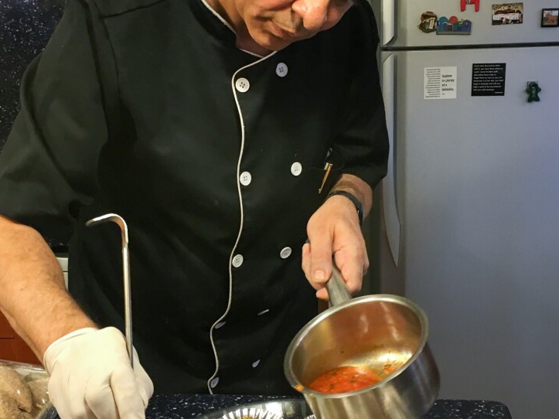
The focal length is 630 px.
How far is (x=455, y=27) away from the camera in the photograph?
5.20 ft

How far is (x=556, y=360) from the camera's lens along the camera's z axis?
5.77ft

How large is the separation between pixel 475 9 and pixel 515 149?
14.7 inches

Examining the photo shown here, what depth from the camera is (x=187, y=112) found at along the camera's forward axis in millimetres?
896

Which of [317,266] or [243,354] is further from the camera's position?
[243,354]

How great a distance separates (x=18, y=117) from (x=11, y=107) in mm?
1096

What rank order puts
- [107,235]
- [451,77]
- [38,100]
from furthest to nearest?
[451,77] → [107,235] → [38,100]

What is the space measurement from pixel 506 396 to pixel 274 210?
1178mm

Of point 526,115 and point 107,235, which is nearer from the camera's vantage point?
point 107,235

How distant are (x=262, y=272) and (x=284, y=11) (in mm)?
428

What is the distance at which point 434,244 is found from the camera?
68.5 inches

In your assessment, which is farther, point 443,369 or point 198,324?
point 443,369

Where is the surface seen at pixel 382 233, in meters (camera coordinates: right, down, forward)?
(0.29, 0.07, 1.76)

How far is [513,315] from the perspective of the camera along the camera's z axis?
1.75m

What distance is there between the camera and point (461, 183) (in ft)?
5.55

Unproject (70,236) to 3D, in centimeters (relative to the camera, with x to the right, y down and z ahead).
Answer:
(-35, 5, 104)

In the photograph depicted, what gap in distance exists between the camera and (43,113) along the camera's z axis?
80 centimetres

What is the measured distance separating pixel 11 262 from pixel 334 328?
391mm

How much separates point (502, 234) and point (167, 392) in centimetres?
106

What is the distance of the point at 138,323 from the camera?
104cm

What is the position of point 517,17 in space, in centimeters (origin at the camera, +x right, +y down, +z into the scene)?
(59, -48, 157)

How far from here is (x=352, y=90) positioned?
1.09 meters

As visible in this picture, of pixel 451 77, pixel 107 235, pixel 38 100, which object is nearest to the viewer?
pixel 38 100
